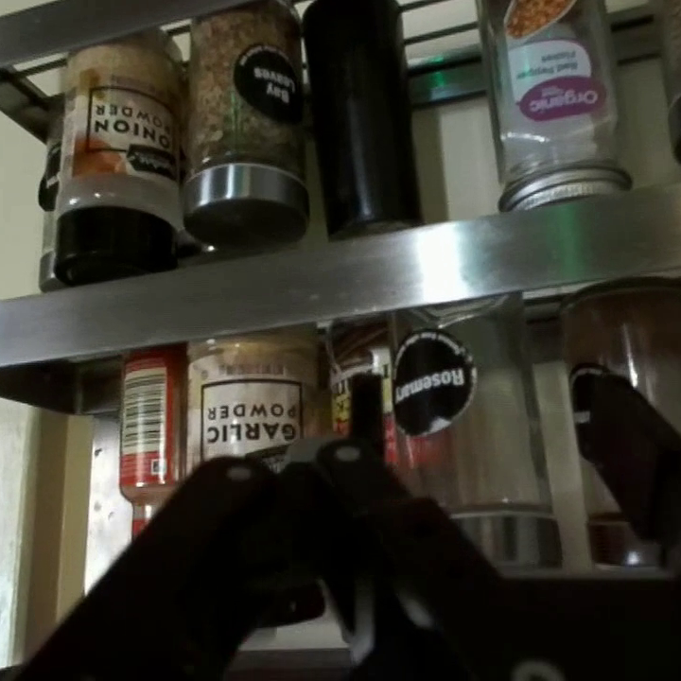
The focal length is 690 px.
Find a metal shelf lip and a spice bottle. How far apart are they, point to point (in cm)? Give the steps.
Metal shelf lip: pixel (23, 348), depth: about 23.3 cm
Spice bottle: pixel (245, 187), depth: about 23.0 cm
Gap across the image: about 9.2 cm
Depth gap = 23.3 - 23.0 = 0.3 cm
Distance = sqrt(gap across the image^2 + depth gap^2) = sqrt(9.2^2 + 0.3^2) = 9.2 cm
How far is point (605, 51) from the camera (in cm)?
22.6
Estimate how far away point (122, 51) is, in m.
0.262
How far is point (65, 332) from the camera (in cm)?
23.0
